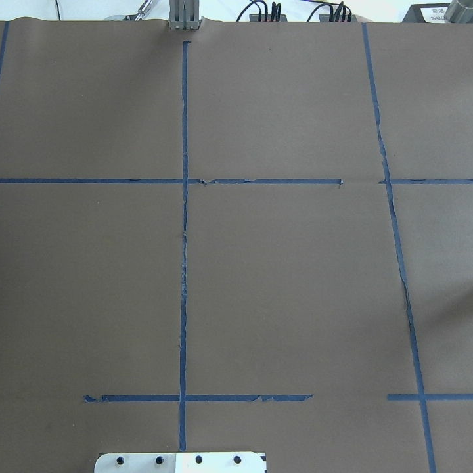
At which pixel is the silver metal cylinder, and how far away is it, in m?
(458, 11), 1.076 m
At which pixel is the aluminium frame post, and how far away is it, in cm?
(182, 14), 98.9 cm
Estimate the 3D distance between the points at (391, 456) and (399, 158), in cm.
55.5
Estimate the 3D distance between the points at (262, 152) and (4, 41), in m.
0.630
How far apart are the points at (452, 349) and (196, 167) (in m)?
0.567
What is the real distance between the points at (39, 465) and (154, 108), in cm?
69.3
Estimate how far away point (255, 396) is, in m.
0.758
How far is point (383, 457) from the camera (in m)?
0.730
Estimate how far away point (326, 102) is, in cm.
97.3
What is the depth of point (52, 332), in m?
0.793
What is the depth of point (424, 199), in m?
0.891
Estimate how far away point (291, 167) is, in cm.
91.1
